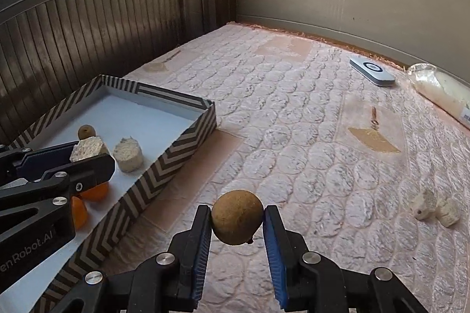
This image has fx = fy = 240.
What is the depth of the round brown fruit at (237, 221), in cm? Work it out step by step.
True size ~ 2.7 cm
Edges: (237, 190), (237, 245)
Size in the image = 245 - 190 = 55 px
Distance from the camera = focal length * true size / size in the image = 240 * 2.7 / 55 = 11.8 cm
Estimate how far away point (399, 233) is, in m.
0.175
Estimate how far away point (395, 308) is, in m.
0.050
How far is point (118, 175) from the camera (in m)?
0.231
